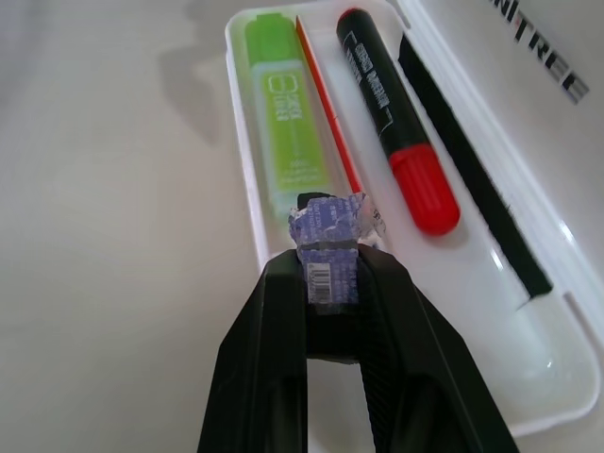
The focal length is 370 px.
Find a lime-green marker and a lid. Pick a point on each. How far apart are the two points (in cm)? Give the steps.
Lime-green marker: pixel (293, 150), depth ≈ 14.9 cm
Lid: pixel (271, 40), depth ≈ 18.0 cm
Gap across the image ≈ 6.2 cm
Depth gap = 18.0 − 14.9 = 3.1 cm
Straight-line distance = √(gap across the image² + depth gap²) = √(6.2² + 3.1²) = 6.9 cm
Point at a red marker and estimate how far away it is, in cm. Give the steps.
Location: (413, 160)
Edges: (376, 130), (415, 113)
Apparent size = √((415 − 376)² + (130 − 113)²) = 43 px
True size ≈ 1.7 cm
Depth = focal length × true size ÷ apparent size = 370 × 1.7 ÷ 43 = 14.6 cm
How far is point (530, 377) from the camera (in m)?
0.11
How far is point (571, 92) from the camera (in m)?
0.11
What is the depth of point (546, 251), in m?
0.13
